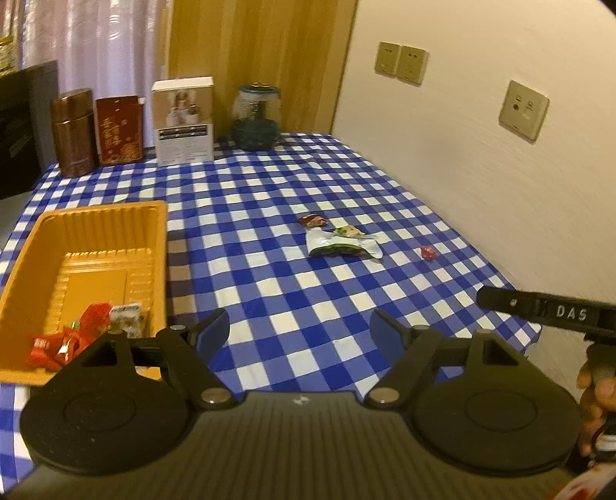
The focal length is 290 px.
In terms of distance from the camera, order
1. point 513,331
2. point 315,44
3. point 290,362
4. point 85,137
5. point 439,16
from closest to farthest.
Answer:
point 290,362 < point 513,331 < point 439,16 < point 85,137 < point 315,44

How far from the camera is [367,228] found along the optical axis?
50.4 centimetres

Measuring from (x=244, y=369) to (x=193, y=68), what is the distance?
0.686 meters

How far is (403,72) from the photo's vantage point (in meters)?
0.571

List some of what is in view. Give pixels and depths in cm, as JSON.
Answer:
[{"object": "jar", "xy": [255, 117], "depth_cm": 64.0}]

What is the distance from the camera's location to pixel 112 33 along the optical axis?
2.956 ft

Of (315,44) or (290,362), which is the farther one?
(315,44)

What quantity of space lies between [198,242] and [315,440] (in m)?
0.401

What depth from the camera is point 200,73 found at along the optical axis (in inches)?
23.84

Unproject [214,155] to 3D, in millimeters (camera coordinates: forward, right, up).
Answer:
(656, -206, 211)

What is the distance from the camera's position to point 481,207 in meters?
0.482

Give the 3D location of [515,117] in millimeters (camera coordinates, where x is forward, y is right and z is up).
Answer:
(362, 382, 222)

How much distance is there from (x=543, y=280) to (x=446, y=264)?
0.199 meters

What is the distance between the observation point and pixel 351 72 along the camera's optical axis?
742 millimetres

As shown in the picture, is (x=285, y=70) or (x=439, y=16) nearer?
(x=439, y=16)

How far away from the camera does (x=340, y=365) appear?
0.953 ft

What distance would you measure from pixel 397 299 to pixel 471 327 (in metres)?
0.123

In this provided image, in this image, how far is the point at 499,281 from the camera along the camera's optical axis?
0.434m
